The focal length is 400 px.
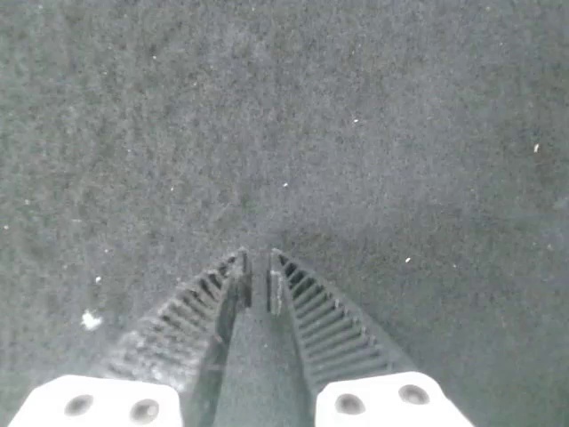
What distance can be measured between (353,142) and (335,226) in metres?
0.031

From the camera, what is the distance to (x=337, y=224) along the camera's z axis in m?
0.144

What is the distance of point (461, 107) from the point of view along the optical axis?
143 mm

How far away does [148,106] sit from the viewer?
146 millimetres

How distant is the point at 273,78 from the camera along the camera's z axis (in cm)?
14.7

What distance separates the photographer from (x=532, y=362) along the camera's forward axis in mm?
137

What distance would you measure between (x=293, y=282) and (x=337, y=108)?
0.068 metres

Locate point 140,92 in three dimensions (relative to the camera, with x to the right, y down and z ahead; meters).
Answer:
(-0.050, -0.041, 0.146)

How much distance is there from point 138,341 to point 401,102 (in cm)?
11.6

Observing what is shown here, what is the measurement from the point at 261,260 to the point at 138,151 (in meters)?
0.059

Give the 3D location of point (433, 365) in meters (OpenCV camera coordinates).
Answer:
(0.053, 0.054, 0.140)

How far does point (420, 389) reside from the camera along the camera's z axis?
2.94 inches

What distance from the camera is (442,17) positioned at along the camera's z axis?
139mm

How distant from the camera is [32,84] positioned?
0.146 metres

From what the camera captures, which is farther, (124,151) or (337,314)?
(124,151)

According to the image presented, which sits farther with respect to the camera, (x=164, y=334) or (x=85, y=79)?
(x=85, y=79)

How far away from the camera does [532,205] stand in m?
0.143

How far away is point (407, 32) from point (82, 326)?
0.502 feet

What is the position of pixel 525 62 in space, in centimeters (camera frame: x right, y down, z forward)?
(8.5, -5.0, 14.0)

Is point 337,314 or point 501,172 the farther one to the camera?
point 501,172

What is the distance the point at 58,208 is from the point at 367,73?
121mm
